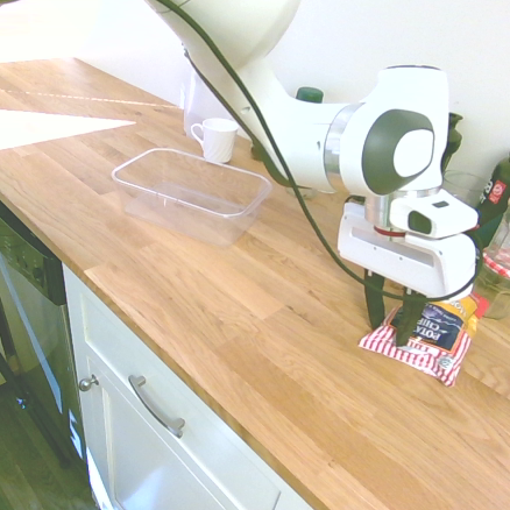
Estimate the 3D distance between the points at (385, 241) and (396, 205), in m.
0.073
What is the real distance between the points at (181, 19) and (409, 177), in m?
0.271
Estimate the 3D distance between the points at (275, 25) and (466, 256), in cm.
33.6
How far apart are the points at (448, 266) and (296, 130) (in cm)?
22.3
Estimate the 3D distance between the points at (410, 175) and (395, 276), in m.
0.166
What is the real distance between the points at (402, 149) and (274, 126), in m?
0.137
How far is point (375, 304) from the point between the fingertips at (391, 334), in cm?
4.7
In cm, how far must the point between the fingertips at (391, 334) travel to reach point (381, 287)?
6.9
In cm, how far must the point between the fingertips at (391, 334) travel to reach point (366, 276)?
8.9
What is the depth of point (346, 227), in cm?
64.5
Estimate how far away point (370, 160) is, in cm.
43.4
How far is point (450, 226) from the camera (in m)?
0.486
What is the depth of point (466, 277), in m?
0.504
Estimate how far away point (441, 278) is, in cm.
51.2
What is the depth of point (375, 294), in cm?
63.7
